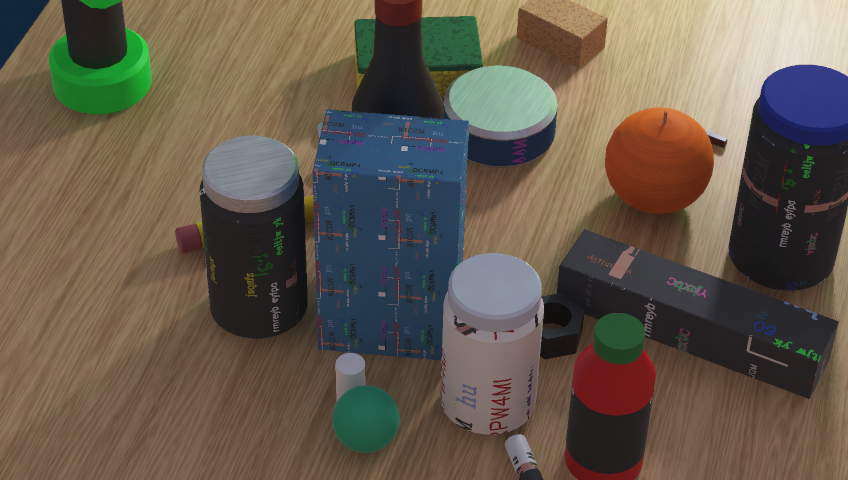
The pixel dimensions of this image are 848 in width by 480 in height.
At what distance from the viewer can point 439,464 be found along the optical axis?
1.210 m

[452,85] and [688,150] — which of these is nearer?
[688,150]

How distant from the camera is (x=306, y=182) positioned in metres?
1.399

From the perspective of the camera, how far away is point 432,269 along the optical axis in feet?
3.985

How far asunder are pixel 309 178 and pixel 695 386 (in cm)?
33.2

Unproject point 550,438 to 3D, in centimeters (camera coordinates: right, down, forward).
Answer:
(8.1, 12.8, 122.7)

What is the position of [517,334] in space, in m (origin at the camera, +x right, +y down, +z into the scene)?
(0.057, 0.058, 1.163)

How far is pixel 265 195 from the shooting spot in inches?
47.07

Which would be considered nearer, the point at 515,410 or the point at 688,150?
the point at 515,410

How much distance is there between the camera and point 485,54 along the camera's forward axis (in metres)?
1.512

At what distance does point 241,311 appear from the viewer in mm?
1261

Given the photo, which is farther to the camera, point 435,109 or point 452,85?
point 452,85

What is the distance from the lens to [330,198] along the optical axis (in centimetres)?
118.1

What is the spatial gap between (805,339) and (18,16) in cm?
207.2

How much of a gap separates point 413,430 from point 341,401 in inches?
2.32

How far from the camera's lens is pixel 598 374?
3.740 feet

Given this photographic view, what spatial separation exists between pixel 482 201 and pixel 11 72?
0.391 meters
